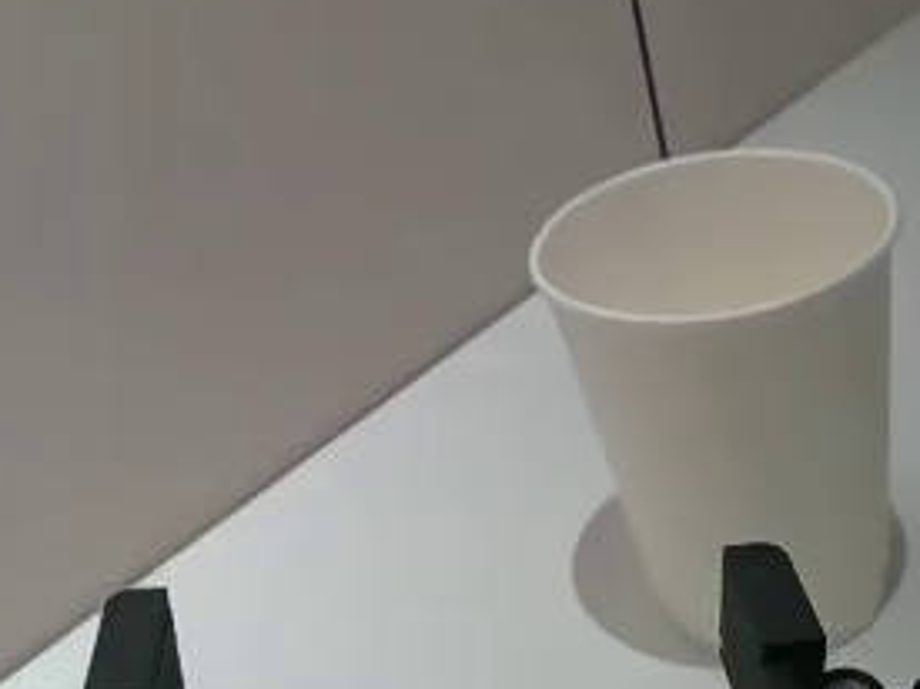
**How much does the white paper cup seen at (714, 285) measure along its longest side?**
Around 12.4 centimeters.

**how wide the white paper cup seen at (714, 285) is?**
Around 6.8 centimeters.

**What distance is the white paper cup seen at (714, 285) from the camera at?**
Around 34.9 centimeters.

